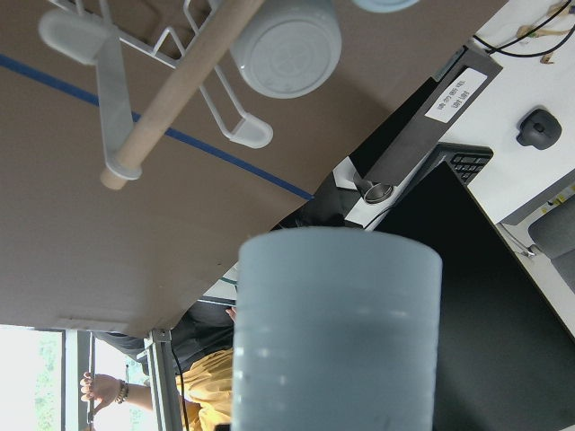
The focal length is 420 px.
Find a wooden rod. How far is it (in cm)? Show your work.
Pixel: (234, 13)
Edge pixels: (175, 69), (198, 86)
Span in the image = √((198 - 175)² + (86 - 69)²) = 29 px
Physical span ≈ 1.2 cm
Depth = focal length · physical span / span in the image = 420 · 1.2 / 29 = 17.4 cm
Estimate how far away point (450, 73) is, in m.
0.53
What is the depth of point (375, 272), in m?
0.11
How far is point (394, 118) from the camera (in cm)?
58.6
